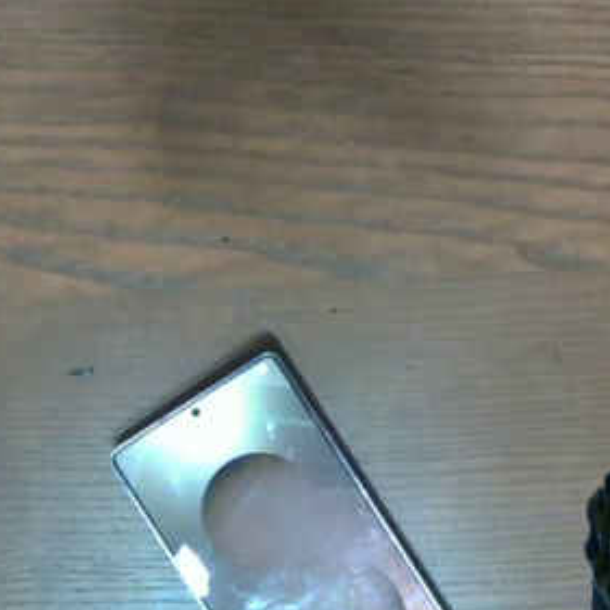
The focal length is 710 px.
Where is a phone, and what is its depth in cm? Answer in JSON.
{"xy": [237, 472], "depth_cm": 27.5}
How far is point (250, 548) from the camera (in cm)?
27.9
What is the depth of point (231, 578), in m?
0.275
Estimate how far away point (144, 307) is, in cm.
28.4
